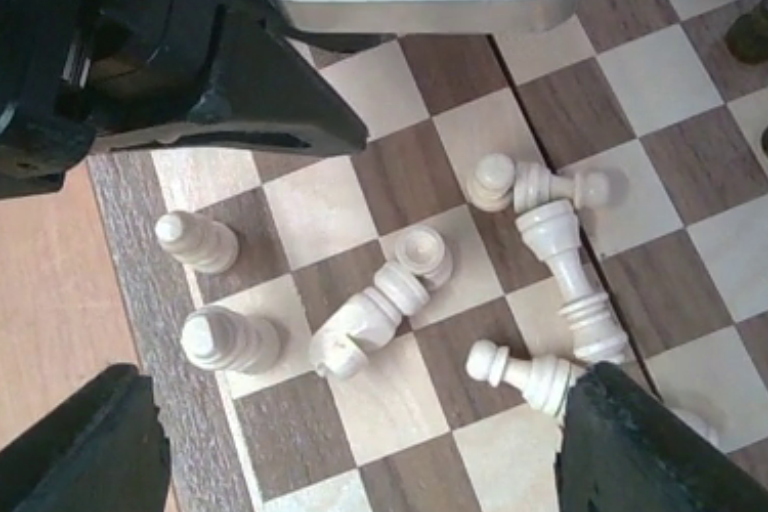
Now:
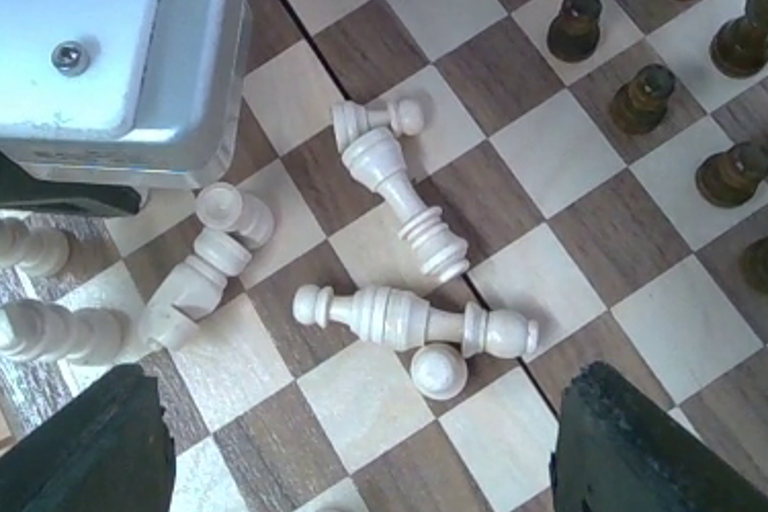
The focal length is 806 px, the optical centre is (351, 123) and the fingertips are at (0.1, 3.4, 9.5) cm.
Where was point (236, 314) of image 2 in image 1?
[400, 353]
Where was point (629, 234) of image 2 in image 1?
out of view
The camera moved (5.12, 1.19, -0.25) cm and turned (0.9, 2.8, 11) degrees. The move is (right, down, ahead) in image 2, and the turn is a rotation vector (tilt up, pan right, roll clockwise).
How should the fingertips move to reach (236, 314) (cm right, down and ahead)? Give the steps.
In image 1: (400, 353)
Lens distortion: small
Corrected for the turn = (400, 353) rotated by (-0.9, -2.8, -11) degrees = (405, 356)
Disparity in x = 405 − 236 = 169 px
Pixels from centre = 405 − 351 = 54 px
Depth = (focal length × move right − pixels from centre × move ahead) / disparity = (806 × 5.12 − 54 × (-0.25)) / 169 = (4126.72 − (-13.5)) / 169 = 4140.22 / 169 = 24.5 cm
Right of the camera = (x − centre x) × depth / focal length = (236 − 351) × 24.5 / 806 = -3.5 cm
Down from the camera = (y − centre y) × depth / focal length = (314 − 123) × 24.5 / 806 = 5.8 cm
From the fingertips = (right, down, depth) − fingertips = (-3.5, 5.8, 24.5) − (0.1, 3.4, 9.5) = (-3.6, 2.4, 15.0) cm
If I closed now, would that point be between the fingertips? no
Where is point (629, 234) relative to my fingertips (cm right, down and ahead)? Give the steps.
In image 1: out of view, so can't triangulate
Estimated depth ≈ 23.4 cm
Right of the camera = (x − centre x) × depth / focal length = (629 − 351) × 23.4 / 806 = 8.1 cm
Down from the camera = (y − centre y) × depth / focal length = (234 − 123) × 23.4 / 806 = 3.2 cm
From the fingertips = (right, down, depth) − fingertips = (8.1, 3.2, 23.4) − (0.1, 3.4, 9.5) = (8.0, -0.2, 13.9) cm
If I closed now, would that point be between the fingertips? no
